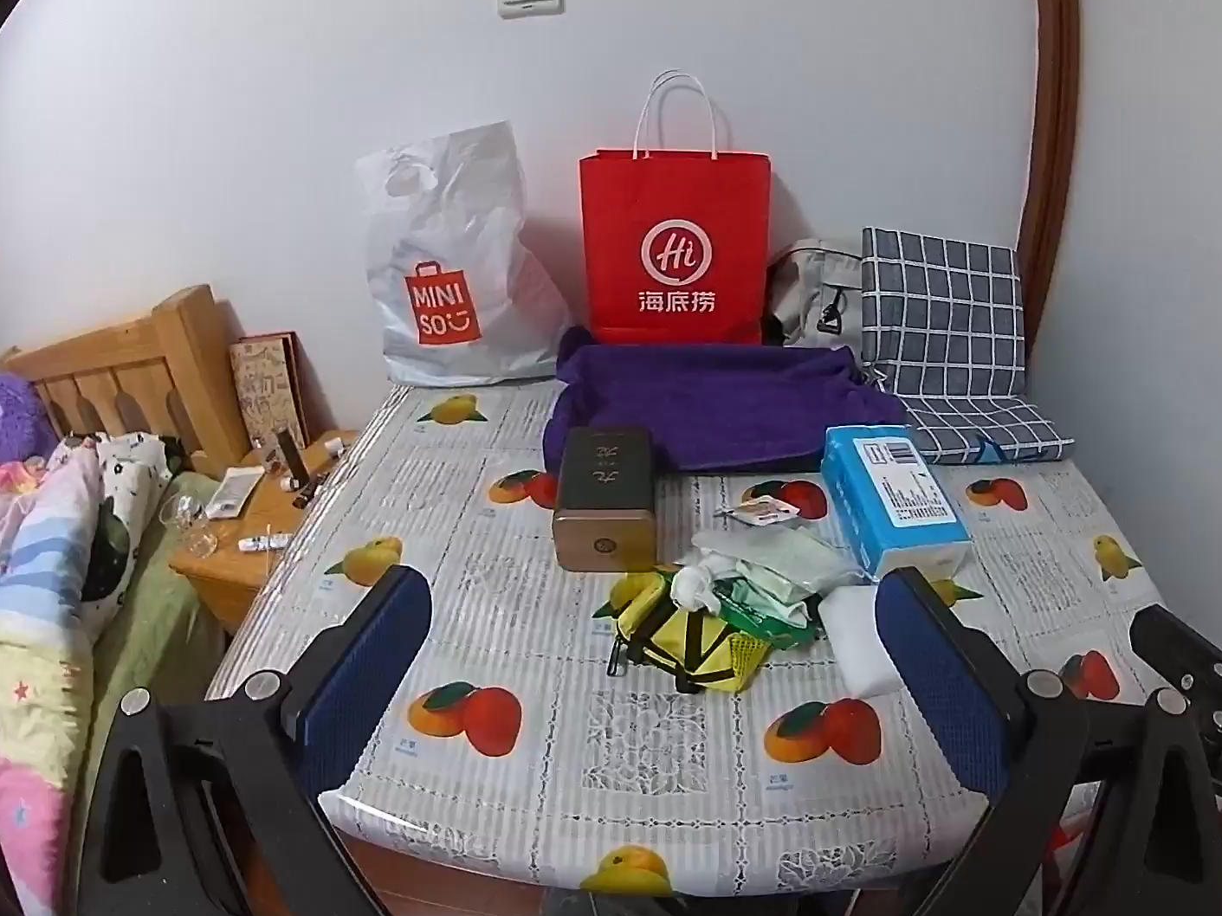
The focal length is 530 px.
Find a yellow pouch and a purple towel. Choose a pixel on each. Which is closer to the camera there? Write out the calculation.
Yellow pouch: at (704, 651), depth: about 35.2 cm
Purple towel: at (718, 409), depth: about 62.2 cm
Compare the depths: 35.2 < 62.2
Closer: yellow pouch
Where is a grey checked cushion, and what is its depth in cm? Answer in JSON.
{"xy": [940, 303], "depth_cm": 60.8}
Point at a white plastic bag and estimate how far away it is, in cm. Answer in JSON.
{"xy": [468, 303], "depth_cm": 56.9}
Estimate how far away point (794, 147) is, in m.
0.667
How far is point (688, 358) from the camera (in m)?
0.681
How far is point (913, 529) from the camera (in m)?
0.386
